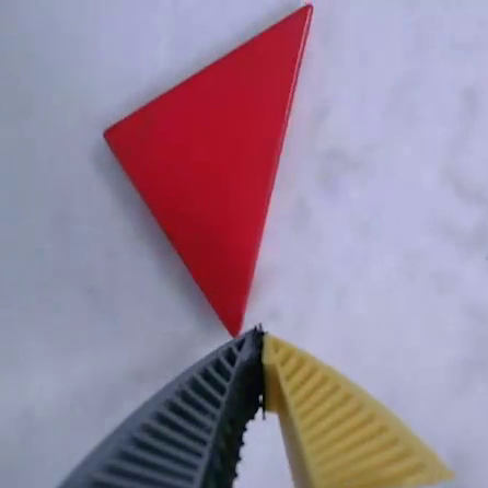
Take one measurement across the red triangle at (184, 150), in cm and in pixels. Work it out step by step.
Physical size ≈ 5.0 cm
Edge pixels: (104, 132), (277, 171)
Size in the image = √((277 - 104)² + (171 - 132)²) = 177 px
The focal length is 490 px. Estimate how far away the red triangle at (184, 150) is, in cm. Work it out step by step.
Depth = focal length · physical size / size in the image = 490 · 5.0 / 177 = 13.8 cm
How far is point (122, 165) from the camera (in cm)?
14.0
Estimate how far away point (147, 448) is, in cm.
8.7
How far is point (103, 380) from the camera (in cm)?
14.6
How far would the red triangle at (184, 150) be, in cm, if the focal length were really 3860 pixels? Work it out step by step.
Depth = focal length · physical size / size in the image = 3860 · 5.0 / 177 = 109.0 cm
